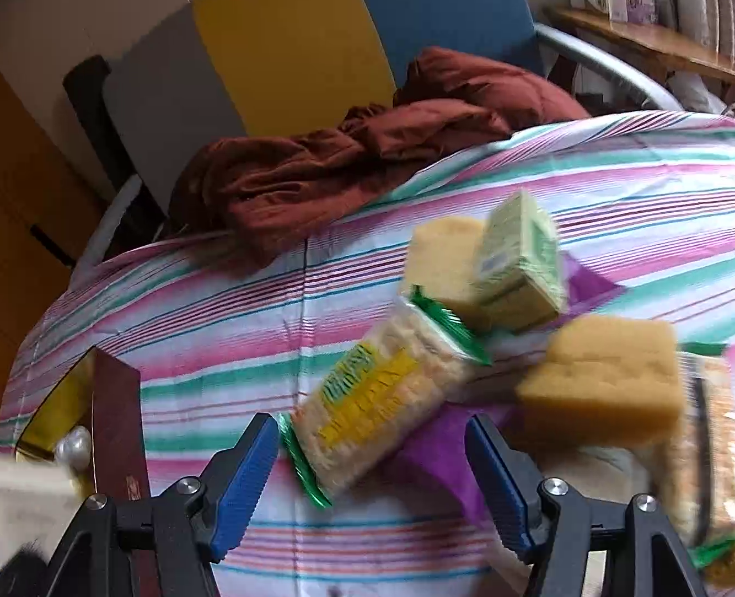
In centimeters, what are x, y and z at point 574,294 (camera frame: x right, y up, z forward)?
(10.5, 0.4, 15.0)

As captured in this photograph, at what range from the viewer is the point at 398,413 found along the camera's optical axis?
14.2 cm

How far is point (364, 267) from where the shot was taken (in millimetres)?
242

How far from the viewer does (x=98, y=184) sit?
105.3cm

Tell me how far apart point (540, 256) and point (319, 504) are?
6.43 inches

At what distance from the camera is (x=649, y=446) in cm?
9.6

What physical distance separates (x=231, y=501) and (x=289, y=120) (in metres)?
0.830

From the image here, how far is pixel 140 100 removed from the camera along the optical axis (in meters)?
0.647

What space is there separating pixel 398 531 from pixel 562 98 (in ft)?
1.855

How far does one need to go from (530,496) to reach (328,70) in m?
0.820

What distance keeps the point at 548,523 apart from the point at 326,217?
0.237 metres

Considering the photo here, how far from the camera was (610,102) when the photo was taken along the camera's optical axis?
35.79 inches

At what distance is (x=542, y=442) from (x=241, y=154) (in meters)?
0.299

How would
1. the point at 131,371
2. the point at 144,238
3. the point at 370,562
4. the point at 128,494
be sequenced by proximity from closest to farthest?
the point at 370,562 → the point at 128,494 → the point at 131,371 → the point at 144,238

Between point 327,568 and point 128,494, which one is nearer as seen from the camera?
point 327,568

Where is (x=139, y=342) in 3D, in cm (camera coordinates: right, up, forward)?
(-23.1, -4.0, 28.6)

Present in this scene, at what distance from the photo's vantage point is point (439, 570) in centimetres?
12.0

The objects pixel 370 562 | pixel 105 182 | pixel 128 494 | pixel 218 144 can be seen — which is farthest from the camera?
pixel 105 182

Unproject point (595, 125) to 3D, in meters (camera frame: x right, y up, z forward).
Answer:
(0.218, 0.174, 0.242)

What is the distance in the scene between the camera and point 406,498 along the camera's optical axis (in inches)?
5.76

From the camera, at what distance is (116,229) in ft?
2.292

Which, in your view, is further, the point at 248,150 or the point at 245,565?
the point at 248,150

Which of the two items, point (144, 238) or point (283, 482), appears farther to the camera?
point (144, 238)
